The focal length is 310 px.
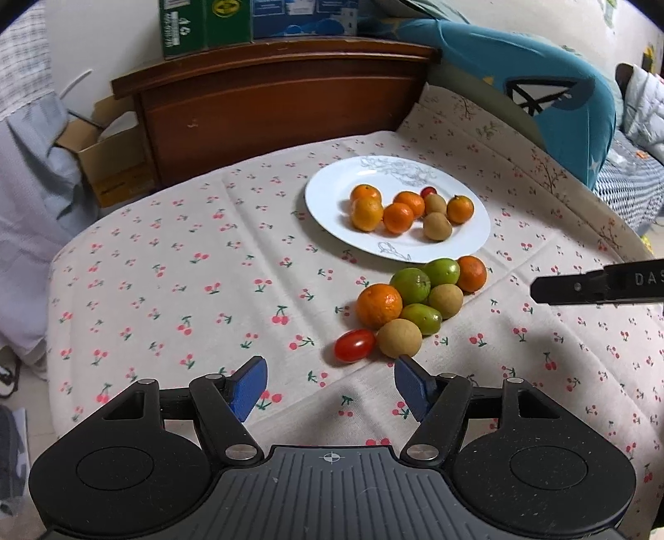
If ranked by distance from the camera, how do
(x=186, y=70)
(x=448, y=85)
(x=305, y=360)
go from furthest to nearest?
(x=448, y=85) > (x=186, y=70) > (x=305, y=360)

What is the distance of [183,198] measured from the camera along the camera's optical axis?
0.33 meters

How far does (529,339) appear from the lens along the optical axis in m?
0.22

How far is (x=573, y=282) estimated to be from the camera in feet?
0.50

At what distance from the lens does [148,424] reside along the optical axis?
0.06 metres

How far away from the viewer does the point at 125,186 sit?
17.93 inches

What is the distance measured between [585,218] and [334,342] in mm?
362

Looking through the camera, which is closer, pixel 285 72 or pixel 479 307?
pixel 479 307

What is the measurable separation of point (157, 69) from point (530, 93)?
0.47 m

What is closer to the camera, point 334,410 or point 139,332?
point 334,410

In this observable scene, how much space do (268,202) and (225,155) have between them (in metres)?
0.14

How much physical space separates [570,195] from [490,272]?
18.6 cm

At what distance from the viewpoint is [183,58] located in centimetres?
26.0

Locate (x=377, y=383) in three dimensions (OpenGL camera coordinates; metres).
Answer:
(0.029, -0.064, -0.197)

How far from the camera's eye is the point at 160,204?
12.78 inches

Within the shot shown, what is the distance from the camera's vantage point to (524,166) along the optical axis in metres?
0.34

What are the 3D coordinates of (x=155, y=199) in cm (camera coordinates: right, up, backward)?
(-22.2, 10.9, -32.9)

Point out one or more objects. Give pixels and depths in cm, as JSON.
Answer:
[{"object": "brown wooden headboard", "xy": [270, 112], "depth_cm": 38.0}, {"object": "cherry tomato", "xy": [355, 346], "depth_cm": 20.0}, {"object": "cherry-print cloth", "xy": [174, 291], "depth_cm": 24.3}, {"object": "large mandarin", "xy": [379, 304], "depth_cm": 21.2}, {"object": "tan round fruit", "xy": [399, 337], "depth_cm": 19.6}]
